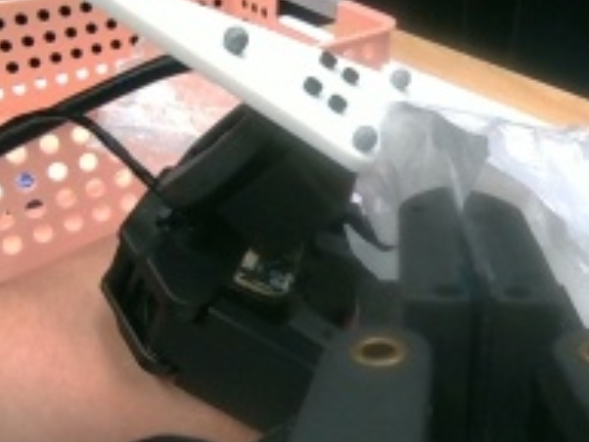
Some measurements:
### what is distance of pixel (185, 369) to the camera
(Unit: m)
Close to 0.175 metres.

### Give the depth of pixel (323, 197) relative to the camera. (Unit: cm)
I'd estimate 16.5 centimetres.

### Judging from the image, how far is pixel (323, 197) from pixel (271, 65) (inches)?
Close to 1.3 inches.

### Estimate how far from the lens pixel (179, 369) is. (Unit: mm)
About 177 millimetres from the camera.

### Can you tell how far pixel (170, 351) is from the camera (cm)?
Looks like 17.5 centimetres.

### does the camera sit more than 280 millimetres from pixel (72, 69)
Yes

